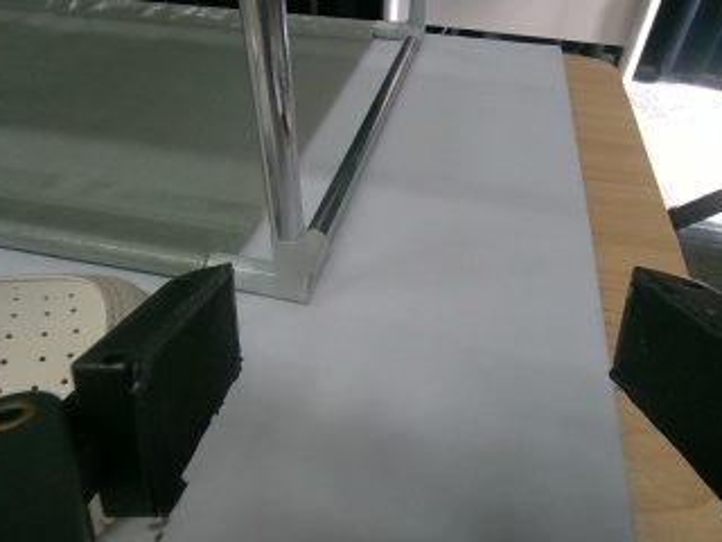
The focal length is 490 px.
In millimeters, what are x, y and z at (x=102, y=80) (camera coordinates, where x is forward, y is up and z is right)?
(293, 113, -152)

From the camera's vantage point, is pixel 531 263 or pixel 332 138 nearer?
pixel 531 263

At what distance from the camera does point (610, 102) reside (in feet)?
0.958

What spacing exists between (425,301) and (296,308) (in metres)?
0.043

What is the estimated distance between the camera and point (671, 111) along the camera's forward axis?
1.483 m

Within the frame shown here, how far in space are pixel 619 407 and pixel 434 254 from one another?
0.080 meters

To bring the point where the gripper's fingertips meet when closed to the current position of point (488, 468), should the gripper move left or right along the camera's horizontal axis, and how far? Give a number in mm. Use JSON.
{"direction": "right", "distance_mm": 20}

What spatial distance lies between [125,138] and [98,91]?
0.063 metres

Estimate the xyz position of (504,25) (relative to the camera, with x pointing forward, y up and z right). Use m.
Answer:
(1.368, 0.694, 0.407)

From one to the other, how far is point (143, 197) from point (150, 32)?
8.40 inches

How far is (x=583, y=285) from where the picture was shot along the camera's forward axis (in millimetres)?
172

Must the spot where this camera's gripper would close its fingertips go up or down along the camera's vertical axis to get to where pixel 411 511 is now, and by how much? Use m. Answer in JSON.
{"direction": "down", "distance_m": 0.051}

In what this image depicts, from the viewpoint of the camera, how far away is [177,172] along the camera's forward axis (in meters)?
0.220

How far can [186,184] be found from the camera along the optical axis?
0.213 m

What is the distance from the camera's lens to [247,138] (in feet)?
0.794

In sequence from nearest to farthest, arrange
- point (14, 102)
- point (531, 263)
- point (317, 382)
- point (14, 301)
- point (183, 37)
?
point (14, 301)
point (317, 382)
point (531, 263)
point (14, 102)
point (183, 37)

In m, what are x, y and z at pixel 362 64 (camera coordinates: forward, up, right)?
(0.316, 0.133, 0.001)

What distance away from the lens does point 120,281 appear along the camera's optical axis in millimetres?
128

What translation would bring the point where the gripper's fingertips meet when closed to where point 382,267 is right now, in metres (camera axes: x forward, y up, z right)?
(0.066, 0.008, -0.005)

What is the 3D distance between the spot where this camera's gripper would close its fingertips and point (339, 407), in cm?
4.4

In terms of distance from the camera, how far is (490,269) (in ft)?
0.582

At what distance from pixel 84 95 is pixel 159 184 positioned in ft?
0.364

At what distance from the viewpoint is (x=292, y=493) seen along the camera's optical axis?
0.119m

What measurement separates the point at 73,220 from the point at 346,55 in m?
0.207

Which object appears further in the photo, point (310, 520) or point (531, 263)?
point (531, 263)

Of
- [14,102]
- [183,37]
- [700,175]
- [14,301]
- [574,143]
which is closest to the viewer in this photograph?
[14,301]
